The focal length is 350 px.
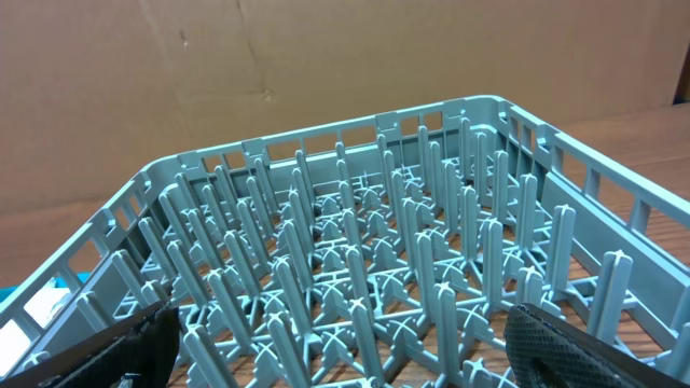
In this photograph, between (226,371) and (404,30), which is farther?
(404,30)

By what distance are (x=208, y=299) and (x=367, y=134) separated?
340mm

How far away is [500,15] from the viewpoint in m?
0.509

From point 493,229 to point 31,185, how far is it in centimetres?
81.9

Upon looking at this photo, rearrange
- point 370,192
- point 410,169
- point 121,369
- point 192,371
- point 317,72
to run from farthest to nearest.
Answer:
point 317,72 > point 410,169 > point 370,192 > point 192,371 > point 121,369

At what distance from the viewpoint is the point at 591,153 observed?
0.289 m

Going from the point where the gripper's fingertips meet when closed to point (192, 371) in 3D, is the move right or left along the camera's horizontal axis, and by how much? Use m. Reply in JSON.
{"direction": "left", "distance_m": 0.114}

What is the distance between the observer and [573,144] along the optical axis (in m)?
0.308

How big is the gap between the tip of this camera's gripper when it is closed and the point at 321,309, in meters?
0.247

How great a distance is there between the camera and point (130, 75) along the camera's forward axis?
1.838 ft

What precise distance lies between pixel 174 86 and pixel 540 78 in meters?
0.590

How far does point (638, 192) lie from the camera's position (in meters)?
0.243

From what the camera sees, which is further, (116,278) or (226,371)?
(116,278)

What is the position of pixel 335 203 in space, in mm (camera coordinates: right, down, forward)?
(-8, 14, 466)

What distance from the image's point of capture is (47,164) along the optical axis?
0.644m

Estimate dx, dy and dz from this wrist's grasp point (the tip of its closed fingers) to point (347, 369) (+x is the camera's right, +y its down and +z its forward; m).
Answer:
(0.005, 0.100, 0.170)

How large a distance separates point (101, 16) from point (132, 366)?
0.621 metres

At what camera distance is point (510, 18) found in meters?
0.511

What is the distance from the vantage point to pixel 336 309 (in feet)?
1.023

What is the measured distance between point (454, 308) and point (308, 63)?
45.2cm

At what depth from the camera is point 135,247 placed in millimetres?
408

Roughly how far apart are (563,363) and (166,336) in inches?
3.64

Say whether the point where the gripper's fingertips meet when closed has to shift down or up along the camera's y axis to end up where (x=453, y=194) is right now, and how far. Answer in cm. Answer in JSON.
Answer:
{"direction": "up", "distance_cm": 3.3}

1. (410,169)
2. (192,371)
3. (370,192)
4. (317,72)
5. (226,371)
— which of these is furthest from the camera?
(317,72)

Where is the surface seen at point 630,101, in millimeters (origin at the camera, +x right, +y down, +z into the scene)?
(473, -149, 567)

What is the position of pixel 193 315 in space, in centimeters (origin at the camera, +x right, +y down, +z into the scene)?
(-14.2, 11.7, 33.3)

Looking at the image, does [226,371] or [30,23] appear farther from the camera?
[30,23]
